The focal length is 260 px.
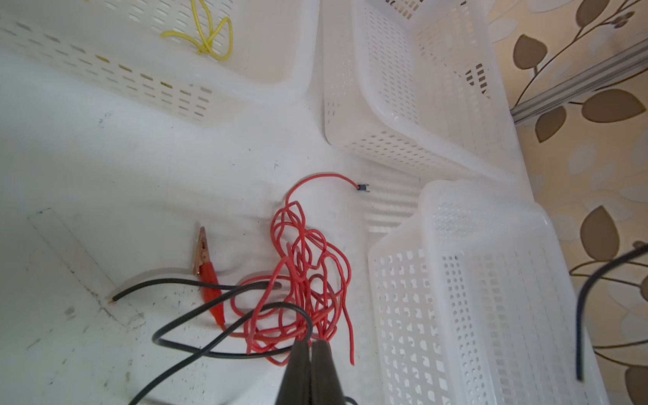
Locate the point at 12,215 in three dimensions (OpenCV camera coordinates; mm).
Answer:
(-183, 7, 140)

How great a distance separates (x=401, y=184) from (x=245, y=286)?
9.77 inches

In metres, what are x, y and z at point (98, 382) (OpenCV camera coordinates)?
(-0.134, 0.100, 0.142)

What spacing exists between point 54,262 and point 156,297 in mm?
60

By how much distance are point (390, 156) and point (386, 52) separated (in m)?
0.210

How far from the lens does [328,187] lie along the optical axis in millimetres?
283

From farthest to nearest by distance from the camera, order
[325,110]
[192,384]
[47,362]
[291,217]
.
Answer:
[325,110]
[291,217]
[192,384]
[47,362]

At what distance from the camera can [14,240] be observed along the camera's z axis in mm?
138

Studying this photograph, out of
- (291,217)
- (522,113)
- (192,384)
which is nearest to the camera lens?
(192,384)

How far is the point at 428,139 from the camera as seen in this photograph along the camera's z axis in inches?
8.80

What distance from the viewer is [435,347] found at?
0.180m

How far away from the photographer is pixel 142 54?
0.357 feet

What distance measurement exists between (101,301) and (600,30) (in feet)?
2.839

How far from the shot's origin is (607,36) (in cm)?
55.0

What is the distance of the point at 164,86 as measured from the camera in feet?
0.502

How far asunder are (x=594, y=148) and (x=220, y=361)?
0.846m

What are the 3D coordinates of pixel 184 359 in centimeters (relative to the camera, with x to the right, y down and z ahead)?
(-9.7, 10.1, 16.9)

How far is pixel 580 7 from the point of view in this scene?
495 mm

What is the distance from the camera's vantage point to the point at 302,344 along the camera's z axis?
8.7cm

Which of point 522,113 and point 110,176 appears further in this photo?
point 522,113

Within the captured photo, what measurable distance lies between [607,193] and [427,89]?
19.60 inches

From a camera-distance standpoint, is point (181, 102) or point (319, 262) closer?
point (181, 102)

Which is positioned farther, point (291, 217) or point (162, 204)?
point (291, 217)
